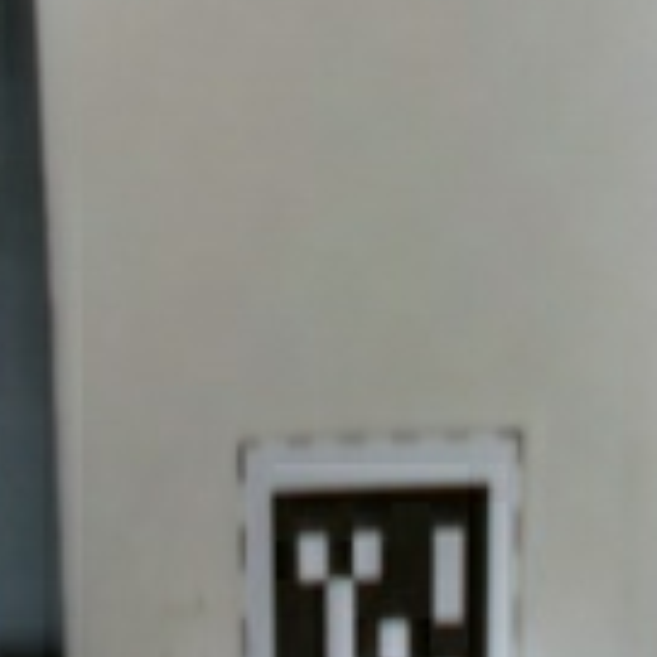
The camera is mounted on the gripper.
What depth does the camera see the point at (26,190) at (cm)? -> Somewhere near 25.3 cm.
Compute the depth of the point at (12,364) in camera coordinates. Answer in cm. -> Somewhere near 26.0 cm.
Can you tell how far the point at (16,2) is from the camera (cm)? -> Its depth is about 24.6 cm.
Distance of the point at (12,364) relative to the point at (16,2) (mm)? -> Around 68 mm.
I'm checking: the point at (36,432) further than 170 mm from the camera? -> yes
